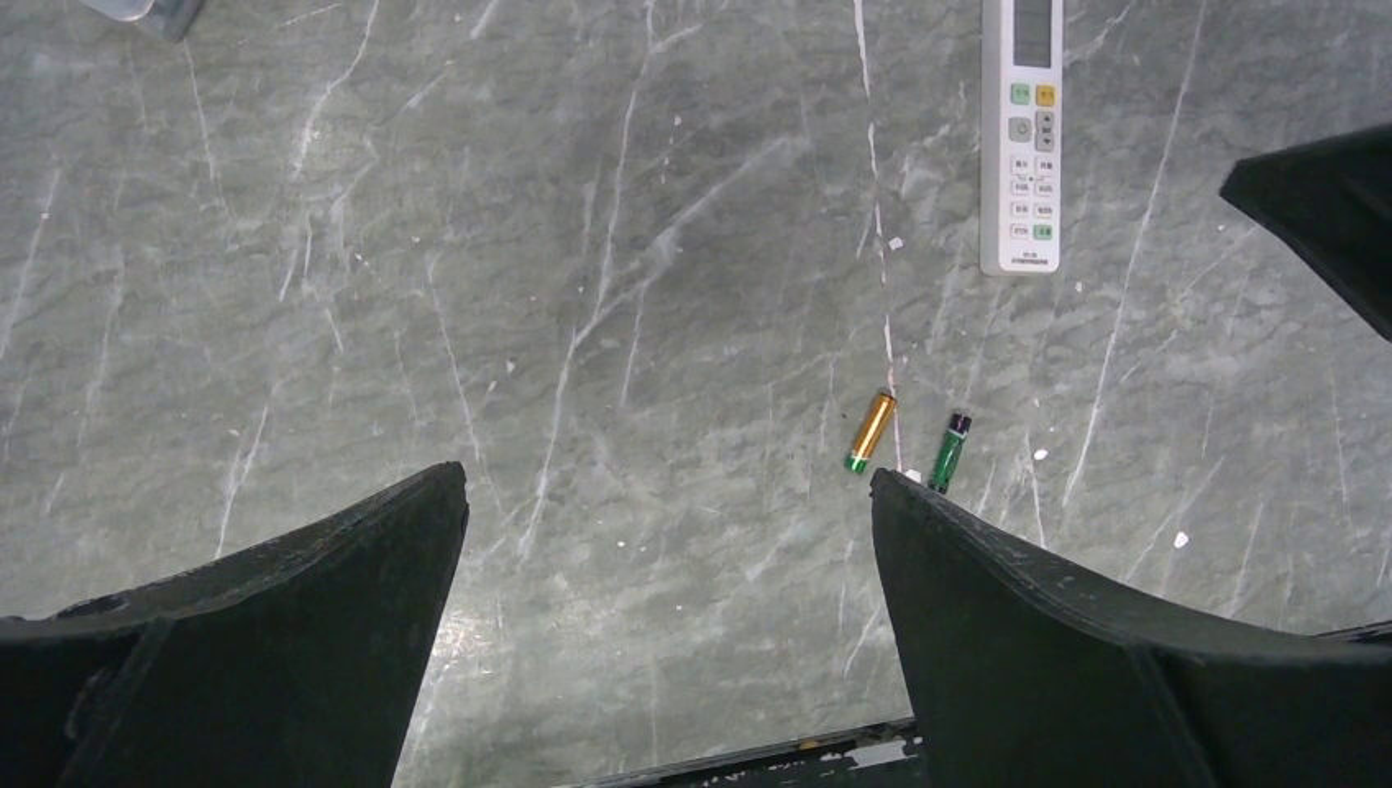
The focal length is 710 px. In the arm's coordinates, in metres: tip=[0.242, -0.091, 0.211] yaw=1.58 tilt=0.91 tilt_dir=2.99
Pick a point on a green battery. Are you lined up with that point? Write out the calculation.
Green battery: at (959, 426)
Spot straight below the gripper: (602, 436)
Offset right in the picture ≈ 0.186 m
Offset up in the picture ≈ 0.005 m
Picture right, in the arm's axes = (cos(yaw), sin(yaw)) = (cos(1.58), sin(1.58)) = (-0.009, 1.000)
Picture up, in the arm's axes = (-sin(yaw), cos(yaw)) = (-1.000, -0.009)
Move = offset right × picture right + offset up × picture up = 0.186 × (-0.009, 1.000) + 0.005 × (-1.000, -0.009) = (-0.007, 0.186) m
Target = tip + move = (0.242, -0.091) + (-0.007, 0.186) = (0.235, 0.095) m
Length of the move = √((-0.007)² + 0.186²) = 0.186 m
Lined up (within 0.02 m)? 0.186 ≥ 0.02, so no
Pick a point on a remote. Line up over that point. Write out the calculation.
Remote: at (1011, 217)
Spot straight below the gripper: (602, 436)
Offset right in the picture ≈ 0.204 m
Offset up in the picture ≈ 0.112 m
Picture right, in the arm's axes = (cos(yaw), sin(yaw)) = (cos(1.58), sin(1.58)) = (-0.009, 1.000)
Picture up, in the arm's axes = (-sin(yaw), cos(yaw)) = (-1.000, -0.009)
Move = offset right × picture right + offset up × picture up = 0.204 × (-0.009, 1.000) + 0.112 × (-1.000, -0.009) = (-0.114, 0.203) m
Target = tip + move = (0.242, -0.091) + (-0.114, 0.203) = (0.128, 0.112) m
Length of the move = √((-0.114)² + 0.203²) = 0.233 m
Lined up to begin with (within 0.02 m)? 0.233 ≥ 0.02, so no
